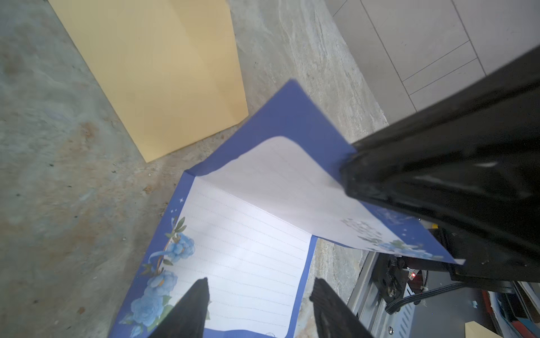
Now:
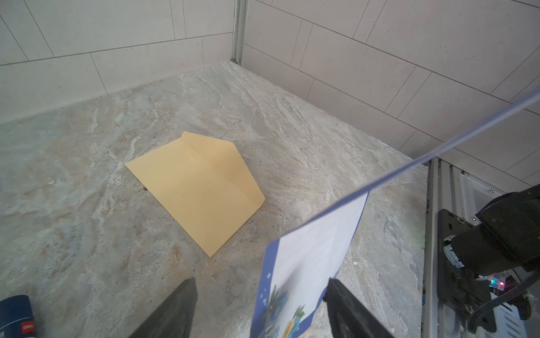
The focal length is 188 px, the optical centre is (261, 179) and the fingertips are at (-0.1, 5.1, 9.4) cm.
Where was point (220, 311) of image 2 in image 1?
[143, 238]
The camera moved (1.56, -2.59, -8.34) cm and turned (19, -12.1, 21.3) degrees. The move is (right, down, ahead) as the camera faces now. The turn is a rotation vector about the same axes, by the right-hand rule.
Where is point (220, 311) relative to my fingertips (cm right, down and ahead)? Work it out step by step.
Match in image 1: (143, 238)
Lens distortion: small, but non-square pixels can throw off triangulation
Depth by eye ~ 22.6 cm
Right of the camera ~ -4.9 cm
Down from the camera ~ 14.7 cm
Offset = (right, down, depth) - fingertips = (-4.9, 14.7, 22.6) - (-0.1, 5.1, 9.4) = (-4.8, 9.6, 13.2) cm
Between the fingers? no
